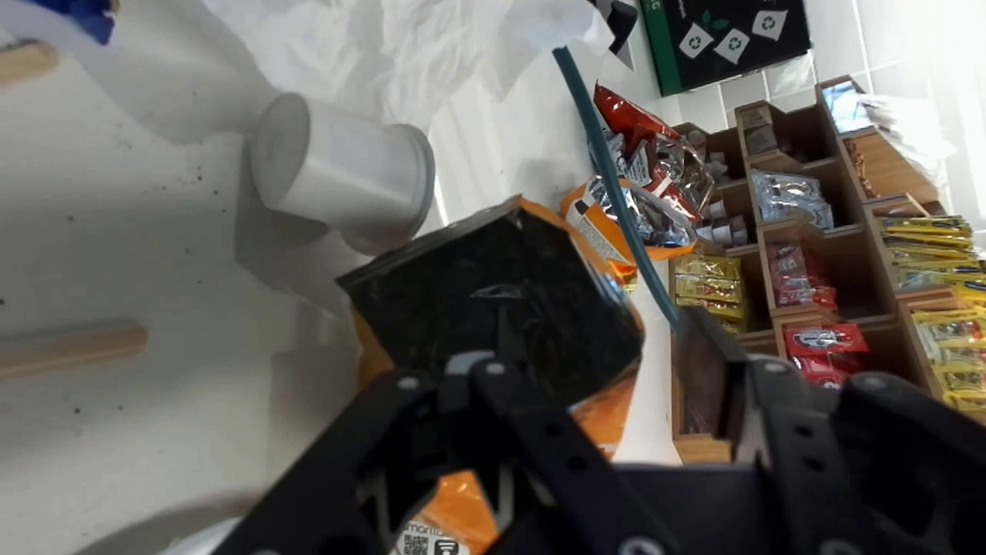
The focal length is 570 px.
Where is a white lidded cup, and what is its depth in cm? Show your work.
Location: (342, 165)
Edge pixels: (250, 152), (431, 202)
Size in pixels = √((431 - 250)² + (202 - 152)²) = 188 px
Actual size ≈ 5.9 cm
Distance = focal length · actual size / size in pixels = 570 · 5.9 / 188 = 17.9 cm
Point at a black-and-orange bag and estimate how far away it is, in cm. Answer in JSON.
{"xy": [555, 319], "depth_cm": 16.4}
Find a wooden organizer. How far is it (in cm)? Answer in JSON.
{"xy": [701, 449], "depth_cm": 66.5}
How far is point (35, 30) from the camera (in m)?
0.134
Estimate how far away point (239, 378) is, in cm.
16.6
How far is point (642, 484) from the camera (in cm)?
8.7
